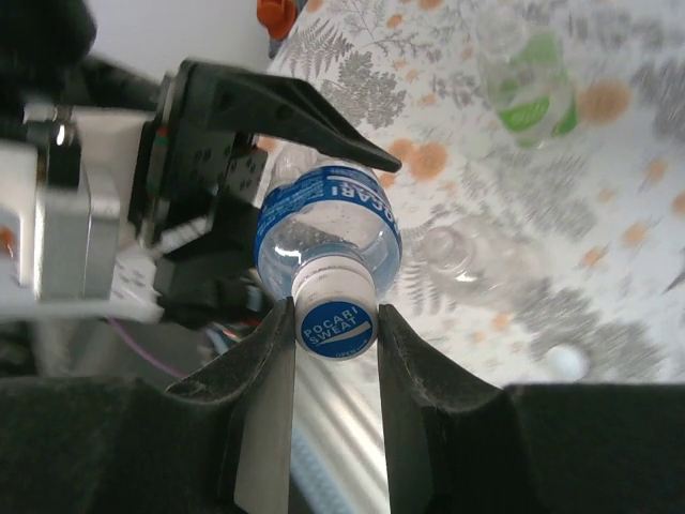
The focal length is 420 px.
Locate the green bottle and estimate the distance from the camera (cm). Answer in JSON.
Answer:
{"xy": [530, 80], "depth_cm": 30.6}

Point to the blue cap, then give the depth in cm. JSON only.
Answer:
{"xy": [336, 324], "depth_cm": 14.4}

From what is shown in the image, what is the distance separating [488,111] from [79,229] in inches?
16.41

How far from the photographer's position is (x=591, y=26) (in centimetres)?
39.9

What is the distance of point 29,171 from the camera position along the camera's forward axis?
0.413 ft

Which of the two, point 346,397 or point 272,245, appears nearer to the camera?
point 272,245

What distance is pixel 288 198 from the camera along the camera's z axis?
18.3cm

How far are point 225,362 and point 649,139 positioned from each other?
1.331 feet

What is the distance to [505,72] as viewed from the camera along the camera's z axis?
30.6 centimetres

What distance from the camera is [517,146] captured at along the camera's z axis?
419mm

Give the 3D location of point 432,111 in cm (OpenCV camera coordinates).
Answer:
(10.2, -16.6, 48.6)

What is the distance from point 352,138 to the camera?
229mm

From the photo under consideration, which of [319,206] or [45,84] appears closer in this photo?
[319,206]

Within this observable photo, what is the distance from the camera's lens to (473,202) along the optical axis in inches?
17.15

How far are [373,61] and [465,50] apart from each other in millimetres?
131

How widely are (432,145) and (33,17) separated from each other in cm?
38.1

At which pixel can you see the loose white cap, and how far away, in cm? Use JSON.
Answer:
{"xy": [564, 362], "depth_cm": 35.6}

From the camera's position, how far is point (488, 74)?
1.047 feet

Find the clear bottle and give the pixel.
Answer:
(455,252)

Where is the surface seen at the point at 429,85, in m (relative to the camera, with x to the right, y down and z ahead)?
(0.101, -0.201, 0.496)

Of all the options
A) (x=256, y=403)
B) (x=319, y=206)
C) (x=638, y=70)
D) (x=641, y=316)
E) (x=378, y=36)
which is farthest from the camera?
(x=378, y=36)
